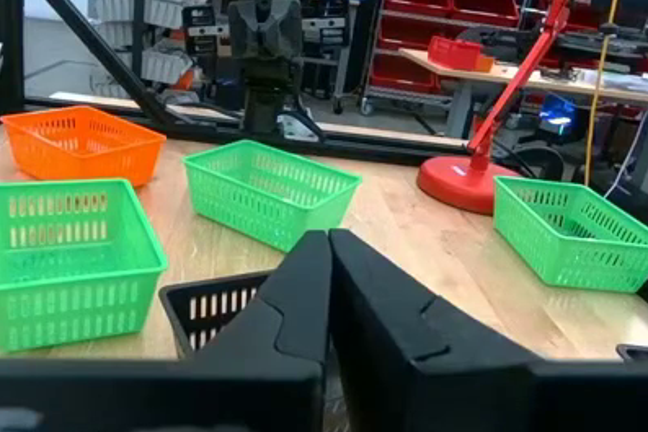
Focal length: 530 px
Operator: Which horizontal direction does the green basket seen at x=69, y=260 take toward the black basket seen at x=203, y=304 in this image, right or left?
Robot: right
Operator: Is a 300 mm forward movement of the gripper going to overshoot the black basket seen at x=203, y=304 with the fingertips? Answer yes or no.
Robot: yes
